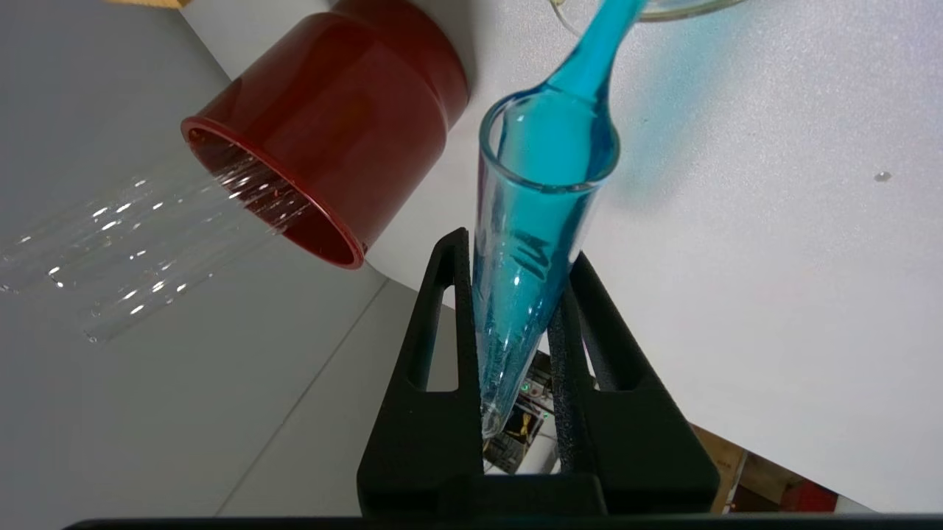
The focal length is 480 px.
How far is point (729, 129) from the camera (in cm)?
15.8
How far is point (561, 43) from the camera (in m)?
0.168
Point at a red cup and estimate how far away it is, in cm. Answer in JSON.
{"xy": [342, 109], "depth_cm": 16.5}
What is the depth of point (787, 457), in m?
0.344
